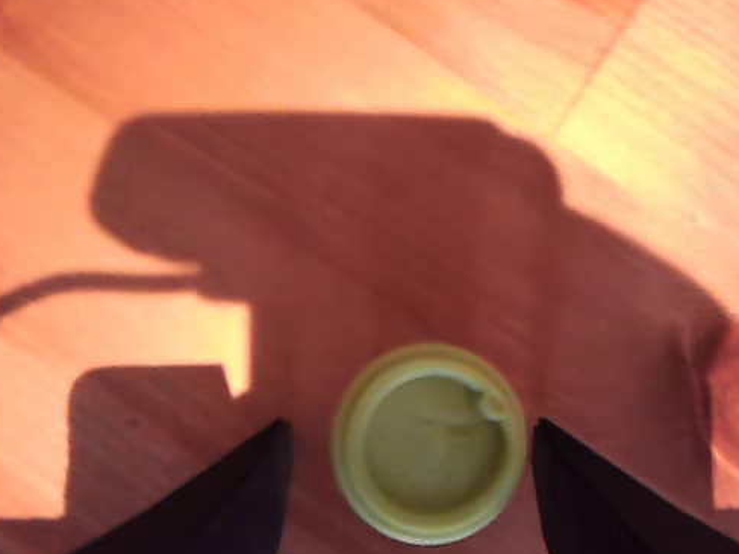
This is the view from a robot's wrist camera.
**Question:** I'm trying to figure out if the capsule at x=429, y=445 or the spot at pixel x=388, y=15 is closer to the camera. Which?
A. the spot at pixel x=388, y=15
B. the capsule at x=429, y=445
**Answer:** B

**Question:** How much distance separates the camera from the spot at pixel x=647, y=447?
A. 6.6 centimeters
B. 4.7 centimeters
C. 13.4 centimeters
D. 9.4 centimeters
**Answer:** C

**Question:** What depth would a depth sensor at the camera report for the spot at pixel x=283, y=357?
A. 13.7 centimeters
B. 28.6 centimeters
**Answer:** A

**Question:** Out of the spot at pixel x=621, y=489 and the spot at pixel x=682, y=239, which is closer in?
A. the spot at pixel x=682, y=239
B. the spot at pixel x=621, y=489
**Answer:** B

**Question:** Estimate the camera's range to the spot at pixel x=571, y=482.
A. 10.6 centimeters
B. 18.0 centimeters
**Answer:** A

**Question:** Find the distance between the spot at pixel x=56, y=120 and the camera.
A. 6.8 centimeters
B. 14.1 centimeters
**Answer:** B

**Question:** Please determine how far apart the spot at pixel x=647, y=447 and the capsule at x=429, y=445 are.
A. 2.9 centimeters
B. 5.6 centimeters
C. 10.9 centimeters
**Answer:** B

**Question:** Could you tell me how far apart the spot at pixel x=283, y=357 and the spot at pixel x=56, y=120 really are?
A. 1.4 centimeters
B. 2.3 centimeters
C. 6.5 centimeters
D. 3.9 centimeters
**Answer:** C

